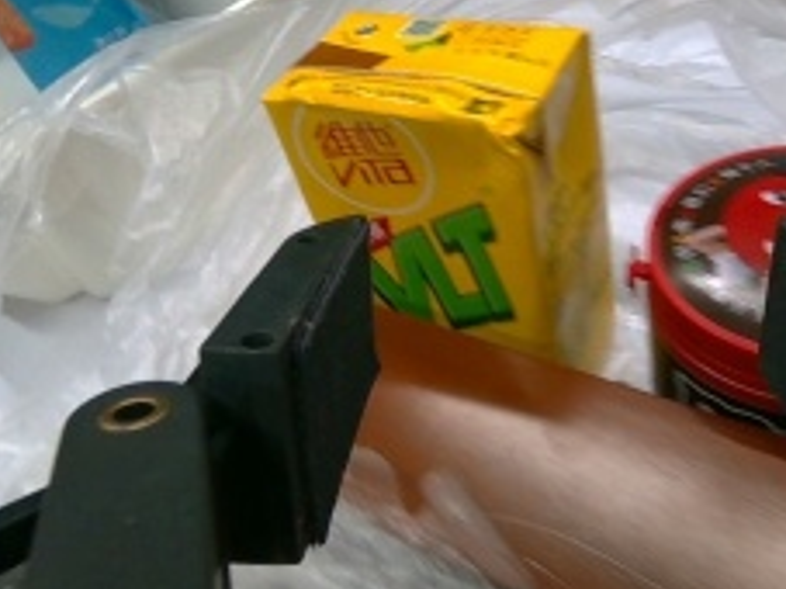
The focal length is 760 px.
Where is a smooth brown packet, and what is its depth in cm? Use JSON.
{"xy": [638, 504], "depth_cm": 13.6}
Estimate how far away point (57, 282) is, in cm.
27.6
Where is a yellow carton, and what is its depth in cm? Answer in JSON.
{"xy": [455, 174], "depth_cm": 15.5}
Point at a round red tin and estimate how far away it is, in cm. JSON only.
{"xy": [718, 285], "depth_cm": 14.6}
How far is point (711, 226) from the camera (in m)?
0.157
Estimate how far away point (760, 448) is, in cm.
14.0
